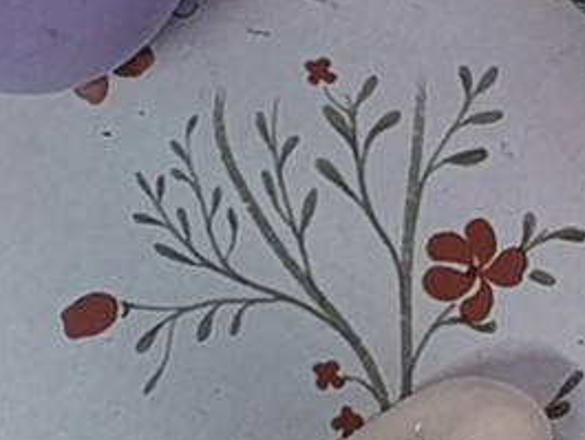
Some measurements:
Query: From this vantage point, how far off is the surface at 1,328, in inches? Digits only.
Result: 3.8
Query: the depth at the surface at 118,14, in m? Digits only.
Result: 0.078
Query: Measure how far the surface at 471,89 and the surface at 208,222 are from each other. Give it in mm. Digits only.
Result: 38
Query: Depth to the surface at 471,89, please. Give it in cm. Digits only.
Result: 9.6
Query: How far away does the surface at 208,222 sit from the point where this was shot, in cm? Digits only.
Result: 9.6
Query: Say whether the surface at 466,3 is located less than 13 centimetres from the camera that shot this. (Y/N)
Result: Y
